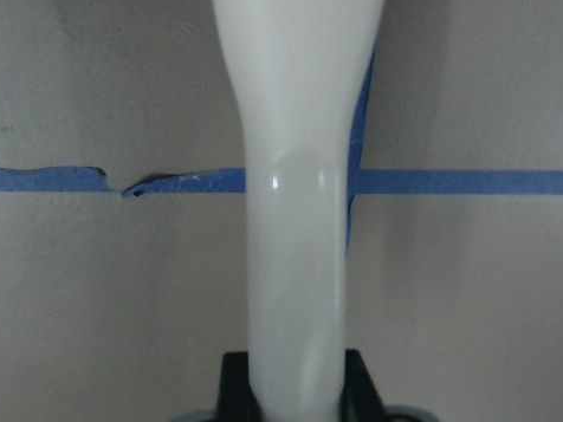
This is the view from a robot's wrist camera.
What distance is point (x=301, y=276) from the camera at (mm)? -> 130
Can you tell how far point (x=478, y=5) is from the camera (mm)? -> 169
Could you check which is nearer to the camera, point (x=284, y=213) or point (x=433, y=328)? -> point (x=284, y=213)
